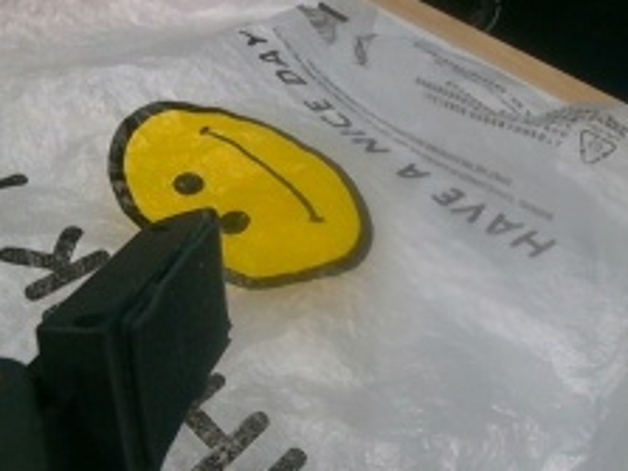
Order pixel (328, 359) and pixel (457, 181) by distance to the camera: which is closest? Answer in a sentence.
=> Between pixel (328, 359) and pixel (457, 181), the one that comes first in depth is pixel (328, 359).
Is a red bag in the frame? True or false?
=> false
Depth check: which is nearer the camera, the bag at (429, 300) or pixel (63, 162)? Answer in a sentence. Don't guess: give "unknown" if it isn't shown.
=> Of the two, the bag at (429, 300) and pixel (63, 162), the one nearest the camera is the bag at (429, 300).
